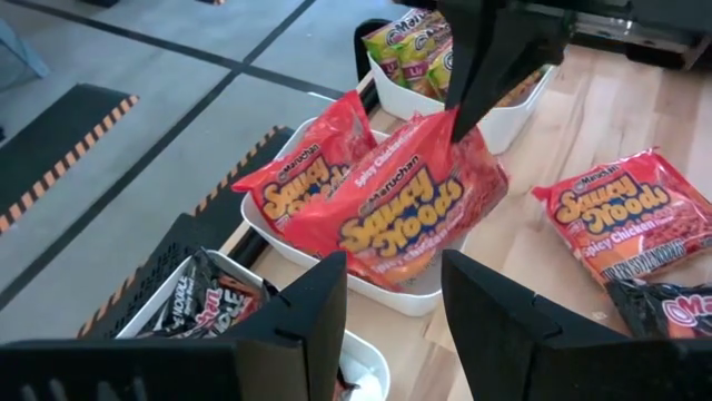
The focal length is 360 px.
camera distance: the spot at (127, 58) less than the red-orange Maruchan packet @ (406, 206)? no
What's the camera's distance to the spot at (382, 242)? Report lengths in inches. Roughly 9.7 inches.
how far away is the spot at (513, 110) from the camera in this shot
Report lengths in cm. I'd estimate 36.2 centimetres.
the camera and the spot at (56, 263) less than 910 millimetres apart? no
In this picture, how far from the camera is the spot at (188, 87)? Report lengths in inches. About 77.8 inches.
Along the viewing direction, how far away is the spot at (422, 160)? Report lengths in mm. It's 225 millimetres away.
